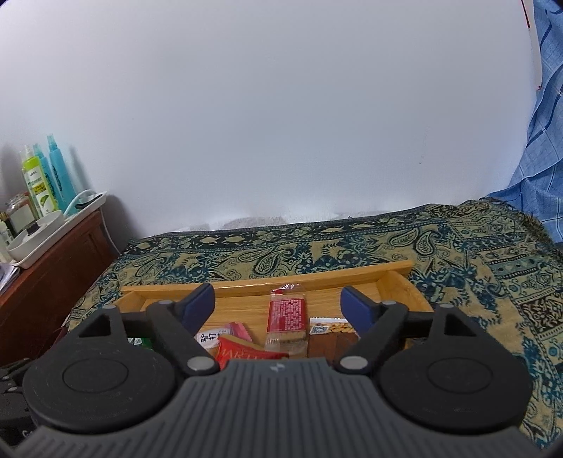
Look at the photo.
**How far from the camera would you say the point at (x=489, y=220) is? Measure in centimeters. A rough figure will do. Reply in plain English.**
The camera sees the point at (x=489, y=220) at a depth of 33 cm.

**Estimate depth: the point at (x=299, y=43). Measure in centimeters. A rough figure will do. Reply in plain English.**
From the viewpoint of this photo, the point at (x=299, y=43) is 36 cm away.

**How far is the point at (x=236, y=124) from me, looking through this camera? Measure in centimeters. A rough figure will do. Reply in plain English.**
From where the picture was taken, the point at (x=236, y=124) is about 45 cm away.

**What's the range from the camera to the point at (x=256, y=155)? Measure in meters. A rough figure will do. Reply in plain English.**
The point at (x=256, y=155) sits 0.48 m from the camera.

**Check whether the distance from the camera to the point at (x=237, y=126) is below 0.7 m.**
yes

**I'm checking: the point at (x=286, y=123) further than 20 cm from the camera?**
yes

